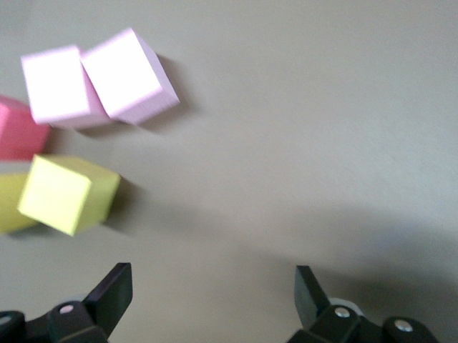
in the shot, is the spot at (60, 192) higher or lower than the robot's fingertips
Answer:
Higher.
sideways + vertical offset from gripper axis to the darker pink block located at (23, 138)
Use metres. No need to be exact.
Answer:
0.22m left, 0.09m up.
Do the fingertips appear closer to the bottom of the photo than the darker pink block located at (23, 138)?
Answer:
Yes.
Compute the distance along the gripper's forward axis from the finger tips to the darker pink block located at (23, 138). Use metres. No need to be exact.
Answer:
0.15m.
